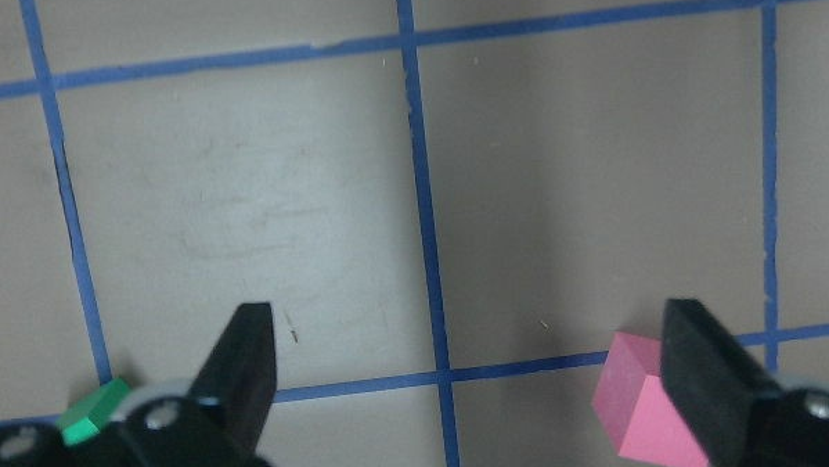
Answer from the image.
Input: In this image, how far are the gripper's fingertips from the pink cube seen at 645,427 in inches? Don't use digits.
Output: Twelve inches
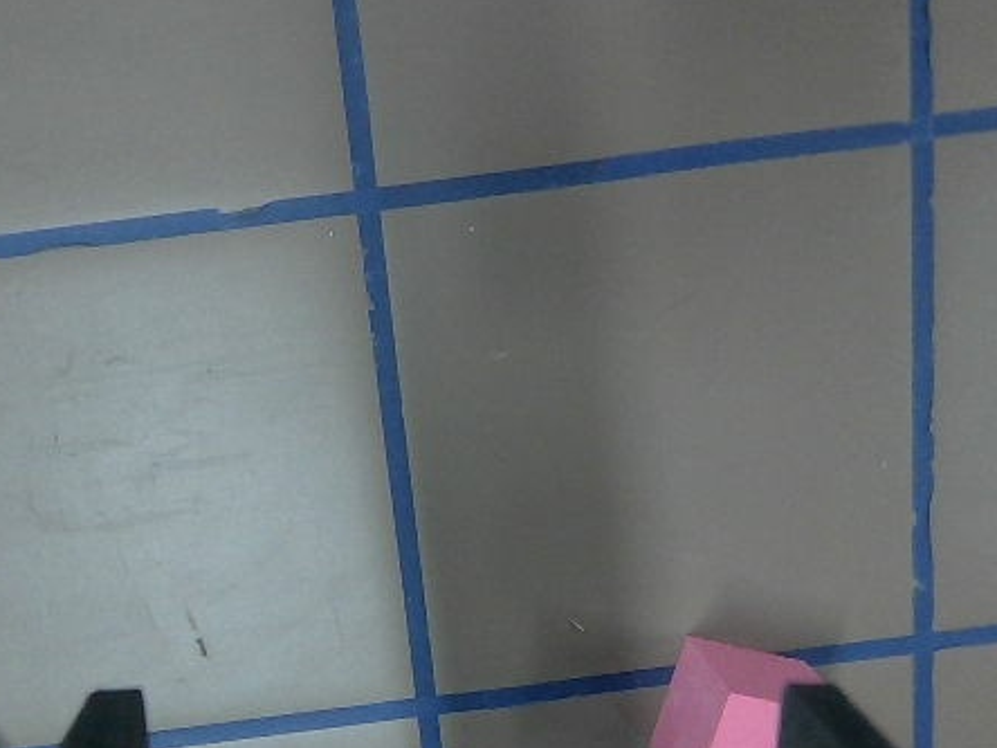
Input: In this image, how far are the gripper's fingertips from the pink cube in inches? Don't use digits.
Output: Thirteen inches
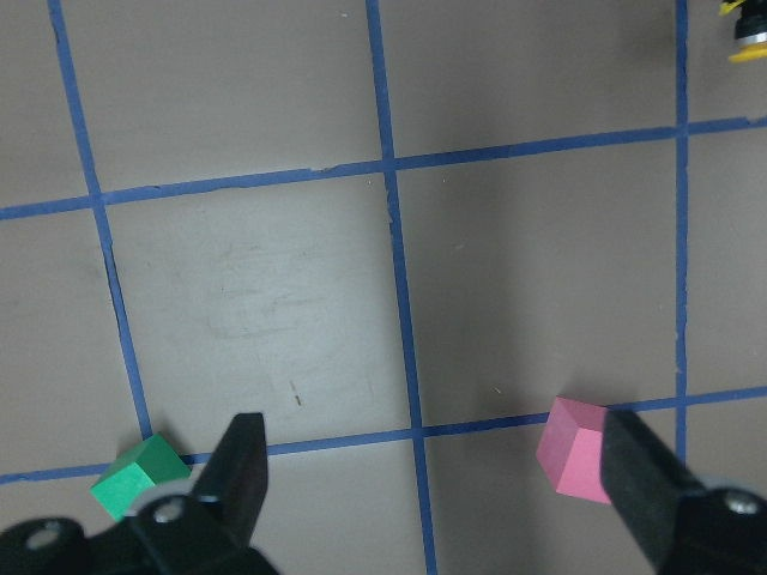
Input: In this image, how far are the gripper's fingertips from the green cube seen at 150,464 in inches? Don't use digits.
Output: Fifteen inches
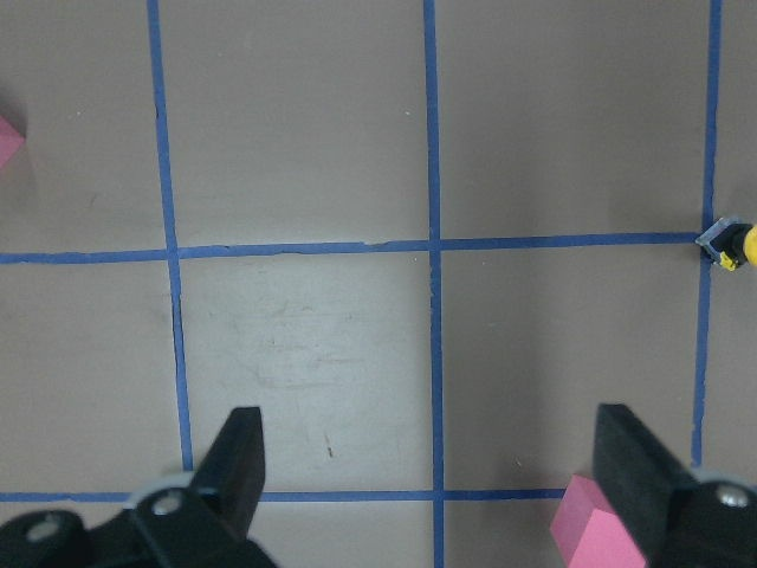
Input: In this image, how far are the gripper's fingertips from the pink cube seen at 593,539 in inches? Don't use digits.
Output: Fifteen inches
